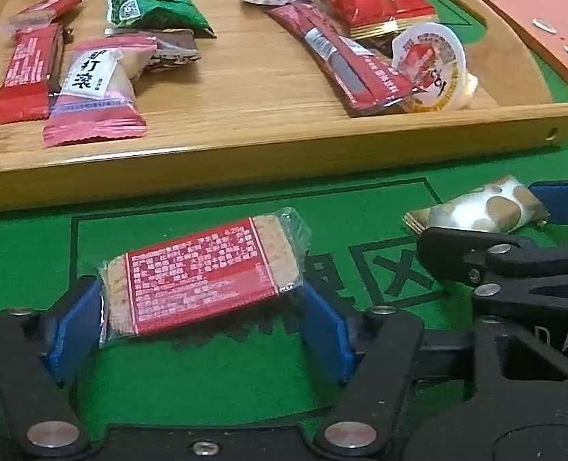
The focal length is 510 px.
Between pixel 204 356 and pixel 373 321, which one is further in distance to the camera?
pixel 204 356

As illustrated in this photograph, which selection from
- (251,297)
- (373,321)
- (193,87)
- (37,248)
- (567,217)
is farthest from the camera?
(193,87)

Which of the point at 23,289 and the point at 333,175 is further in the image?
the point at 333,175

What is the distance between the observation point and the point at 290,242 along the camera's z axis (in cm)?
16.6

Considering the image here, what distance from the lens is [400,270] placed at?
194mm

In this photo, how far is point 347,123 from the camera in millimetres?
207

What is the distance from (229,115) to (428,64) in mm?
104

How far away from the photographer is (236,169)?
202 mm

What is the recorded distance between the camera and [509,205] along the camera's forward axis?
0.659ft

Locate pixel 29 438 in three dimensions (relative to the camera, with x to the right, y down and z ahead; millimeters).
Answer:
(-33, 29, 58)

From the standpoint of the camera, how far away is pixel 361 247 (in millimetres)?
201

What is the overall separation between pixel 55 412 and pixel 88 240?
0.13m

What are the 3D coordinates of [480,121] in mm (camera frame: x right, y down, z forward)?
(94, -49, 224)

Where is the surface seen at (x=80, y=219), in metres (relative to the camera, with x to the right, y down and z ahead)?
(-0.081, -0.003, 0.193)

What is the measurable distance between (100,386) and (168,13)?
21.4 centimetres

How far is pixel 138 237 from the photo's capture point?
7.51 inches

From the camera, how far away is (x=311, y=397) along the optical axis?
154 mm

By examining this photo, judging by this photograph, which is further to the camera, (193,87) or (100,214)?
(193,87)

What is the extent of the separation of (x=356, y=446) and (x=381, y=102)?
0.646ft

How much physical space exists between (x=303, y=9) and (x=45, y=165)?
0.20 metres

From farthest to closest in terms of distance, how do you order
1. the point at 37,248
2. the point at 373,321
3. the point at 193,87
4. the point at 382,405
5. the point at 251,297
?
1. the point at 193,87
2. the point at 37,248
3. the point at 251,297
4. the point at 373,321
5. the point at 382,405

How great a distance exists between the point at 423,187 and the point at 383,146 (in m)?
0.03

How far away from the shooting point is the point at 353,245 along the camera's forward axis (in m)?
0.20
